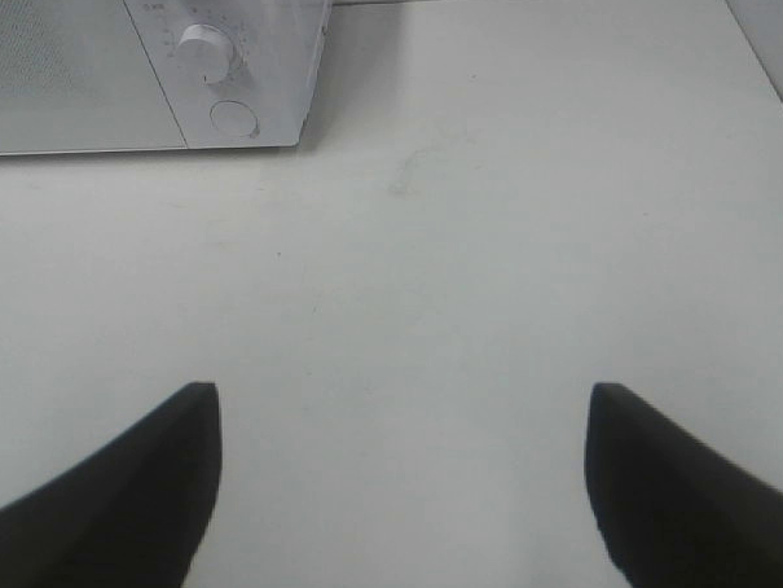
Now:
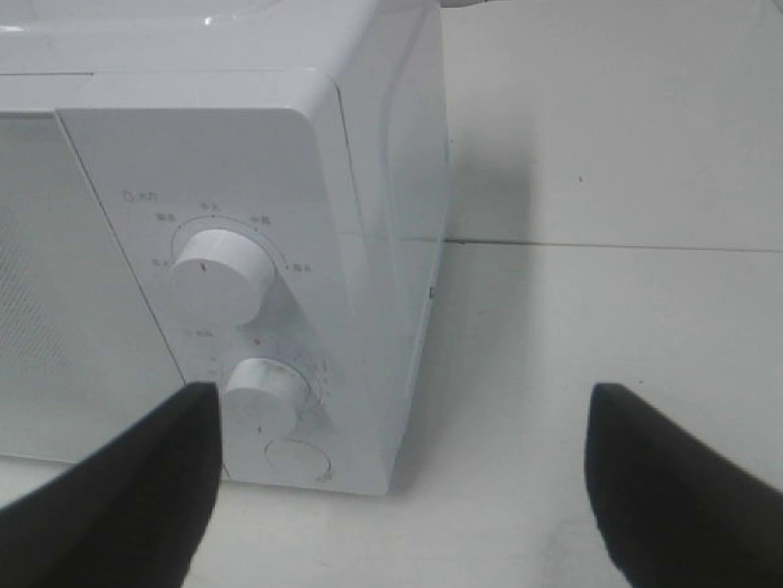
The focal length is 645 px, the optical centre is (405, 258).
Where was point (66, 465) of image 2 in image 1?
[61, 160]
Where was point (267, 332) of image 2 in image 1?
[201, 0]
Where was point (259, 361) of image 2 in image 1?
[198, 26]
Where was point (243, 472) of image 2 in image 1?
[197, 137]
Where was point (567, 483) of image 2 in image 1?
[421, 134]
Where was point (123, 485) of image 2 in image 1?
on the gripper
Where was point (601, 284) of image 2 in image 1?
[453, 23]
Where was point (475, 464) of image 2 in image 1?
[360, 132]
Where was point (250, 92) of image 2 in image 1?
out of view
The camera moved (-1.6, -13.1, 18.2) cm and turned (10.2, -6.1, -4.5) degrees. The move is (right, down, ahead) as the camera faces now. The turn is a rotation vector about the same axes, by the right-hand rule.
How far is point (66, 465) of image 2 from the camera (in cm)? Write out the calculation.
Match in image 1: (61, 160)
Lens distortion: small
With the camera's turn undone = (61, 160) rotated by (-10.2, 6.1, 4.5) degrees = (153, 255)
Parallax in y = 255 − 465 = -210 px
Pixels from centre = 255 − 258 = -3 px
Depth = (focal length × move down − pixels from centre × move ahead) / parallax = (645 × (-13.1) − (-3) × 18.2) / (-210) = (-8449.5 − (-54.6)) / (-210) = -8394.9 / (-210) = 40.0 cm
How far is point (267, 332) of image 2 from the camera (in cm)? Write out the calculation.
Match in image 1: (201, 0)
Lens distortion: small
With the camera's turn undone = (201, 0) rotated by (-10.2, 6.1, 4.5) degrees = (298, 119)
Parallax in y = 119 − 332 = -213 px
Pixels from centre = 119 − 258 = -139 px
Depth = (focal length × move down − pixels from centre × move ahead) / parallax = (645 × (-13.1) − (-139) × 18.2) / (-213) = (-8449.5 − (-2529.8)) / (-213) = -5919.7 / (-213) = 27.8 cm
